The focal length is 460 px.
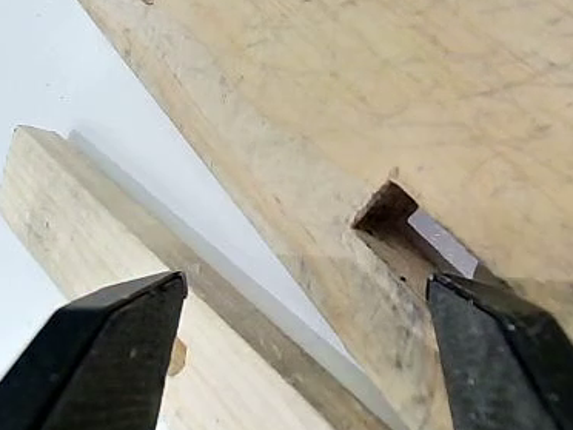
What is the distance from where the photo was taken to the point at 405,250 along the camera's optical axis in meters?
0.112

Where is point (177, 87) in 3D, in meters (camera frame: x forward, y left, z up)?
(0.151, 0.033, 0.039)

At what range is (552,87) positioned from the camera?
0.091 meters

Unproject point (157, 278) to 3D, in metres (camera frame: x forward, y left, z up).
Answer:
(0.095, 0.026, -0.013)

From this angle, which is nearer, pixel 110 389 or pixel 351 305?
pixel 110 389

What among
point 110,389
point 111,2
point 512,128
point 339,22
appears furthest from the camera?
point 111,2

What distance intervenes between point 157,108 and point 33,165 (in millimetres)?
53

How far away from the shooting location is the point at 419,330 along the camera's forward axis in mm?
97

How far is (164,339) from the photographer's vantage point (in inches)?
3.64

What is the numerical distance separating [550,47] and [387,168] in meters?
0.039

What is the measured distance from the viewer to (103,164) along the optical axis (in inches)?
7.85

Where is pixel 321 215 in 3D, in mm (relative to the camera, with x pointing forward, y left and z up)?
(116, -9, 0)

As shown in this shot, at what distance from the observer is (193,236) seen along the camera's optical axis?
16.7 centimetres

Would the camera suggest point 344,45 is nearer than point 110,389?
No

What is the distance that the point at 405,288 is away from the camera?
100 millimetres

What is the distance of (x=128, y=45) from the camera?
16.7cm

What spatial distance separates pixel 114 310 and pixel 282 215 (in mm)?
57

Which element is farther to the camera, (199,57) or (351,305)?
(199,57)

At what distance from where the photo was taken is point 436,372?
93 millimetres

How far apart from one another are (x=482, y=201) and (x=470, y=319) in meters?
0.032

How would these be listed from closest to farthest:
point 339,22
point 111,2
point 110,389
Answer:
point 110,389 → point 339,22 → point 111,2

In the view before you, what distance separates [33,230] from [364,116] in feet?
0.456
